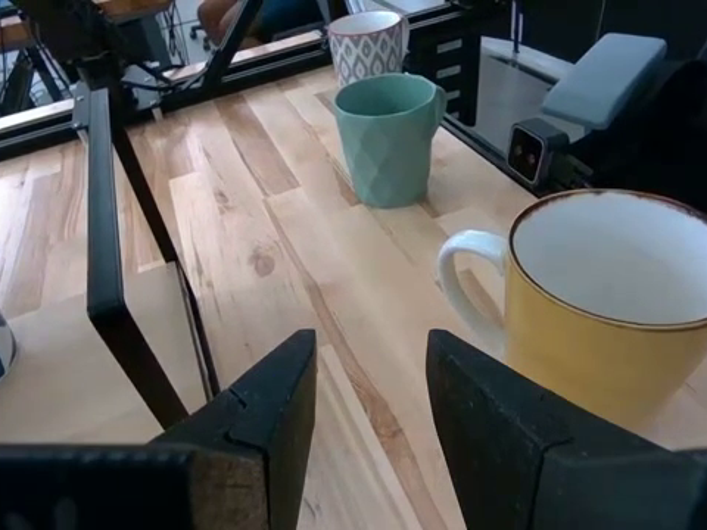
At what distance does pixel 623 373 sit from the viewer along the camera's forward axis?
20.4 centimetres

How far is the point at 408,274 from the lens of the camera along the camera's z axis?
0.385 meters

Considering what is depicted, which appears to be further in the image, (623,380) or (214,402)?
(623,380)

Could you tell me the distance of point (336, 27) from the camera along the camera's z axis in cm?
54.0

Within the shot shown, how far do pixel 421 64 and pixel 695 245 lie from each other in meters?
0.655

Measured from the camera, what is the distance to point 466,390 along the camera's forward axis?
0.269ft

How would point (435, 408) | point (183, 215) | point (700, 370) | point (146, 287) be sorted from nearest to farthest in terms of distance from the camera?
point (435, 408) → point (700, 370) → point (146, 287) → point (183, 215)

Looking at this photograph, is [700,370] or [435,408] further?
[700,370]

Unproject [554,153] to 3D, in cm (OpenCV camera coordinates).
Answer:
(16.9, -9.4, 40.8)

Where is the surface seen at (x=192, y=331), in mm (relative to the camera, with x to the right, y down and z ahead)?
(-105, 44, 307)

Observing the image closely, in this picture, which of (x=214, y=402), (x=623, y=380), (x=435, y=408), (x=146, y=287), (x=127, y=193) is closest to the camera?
(x=214, y=402)

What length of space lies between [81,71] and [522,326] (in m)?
0.672

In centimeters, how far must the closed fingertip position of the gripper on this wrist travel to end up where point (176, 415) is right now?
10.2

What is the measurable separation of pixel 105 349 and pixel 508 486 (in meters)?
0.295

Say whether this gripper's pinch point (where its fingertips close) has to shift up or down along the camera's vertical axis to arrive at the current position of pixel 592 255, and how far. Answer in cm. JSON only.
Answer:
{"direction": "up", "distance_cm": 2.5}

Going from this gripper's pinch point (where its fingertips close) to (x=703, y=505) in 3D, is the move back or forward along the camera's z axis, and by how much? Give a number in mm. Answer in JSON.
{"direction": "back", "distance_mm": 71}

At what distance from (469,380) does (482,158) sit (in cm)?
45.0

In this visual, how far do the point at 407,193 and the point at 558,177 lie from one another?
0.130 m

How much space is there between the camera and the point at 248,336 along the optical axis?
356 millimetres

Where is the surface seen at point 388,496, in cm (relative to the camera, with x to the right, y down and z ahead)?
(1.9, 12.7, 25.9)

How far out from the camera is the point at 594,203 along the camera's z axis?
24.6 cm

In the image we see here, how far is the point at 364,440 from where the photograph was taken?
285 mm

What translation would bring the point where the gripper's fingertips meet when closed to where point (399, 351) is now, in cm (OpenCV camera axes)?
(2.6, 4.0, 22.1)

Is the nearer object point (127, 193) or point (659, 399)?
point (659, 399)

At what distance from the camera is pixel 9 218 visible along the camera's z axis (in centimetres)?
53.2

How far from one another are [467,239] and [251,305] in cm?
19.4

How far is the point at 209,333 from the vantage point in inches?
14.29
